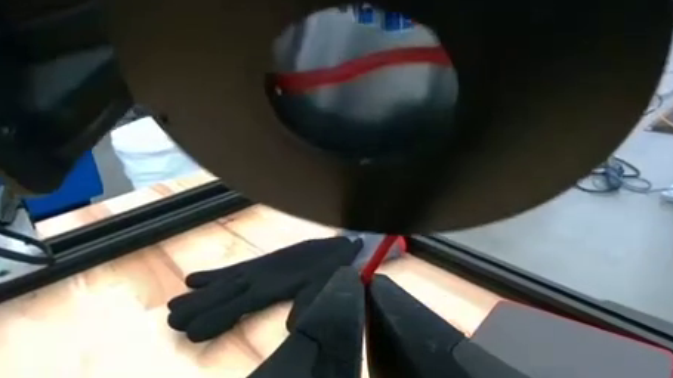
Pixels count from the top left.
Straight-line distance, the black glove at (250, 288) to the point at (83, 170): 1545 mm.
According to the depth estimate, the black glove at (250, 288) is 406 mm from the camera.
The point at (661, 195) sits 2142 mm from the camera.
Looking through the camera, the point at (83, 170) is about 1692 mm away.
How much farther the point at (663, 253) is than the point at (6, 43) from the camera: 1663 mm.
